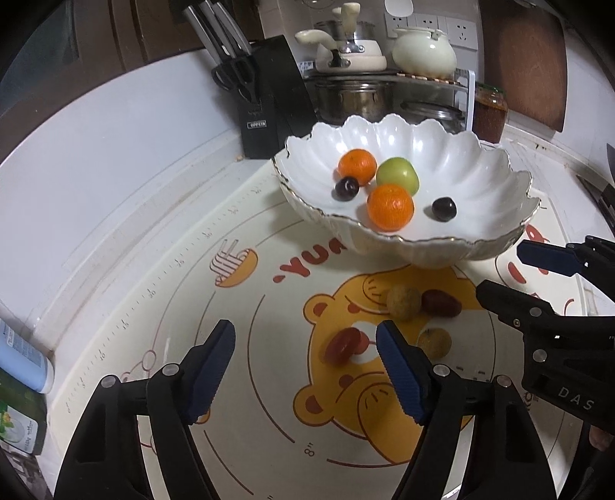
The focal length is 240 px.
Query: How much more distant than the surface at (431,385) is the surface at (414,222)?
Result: Around 15.3 cm
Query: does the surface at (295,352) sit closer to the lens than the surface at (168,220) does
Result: Yep
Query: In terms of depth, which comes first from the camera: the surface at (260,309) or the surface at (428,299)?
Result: The surface at (428,299)
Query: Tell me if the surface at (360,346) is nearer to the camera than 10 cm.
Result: Nope
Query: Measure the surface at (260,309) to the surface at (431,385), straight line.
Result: Around 14.8 cm
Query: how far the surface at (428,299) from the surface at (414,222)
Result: Around 9.6 cm
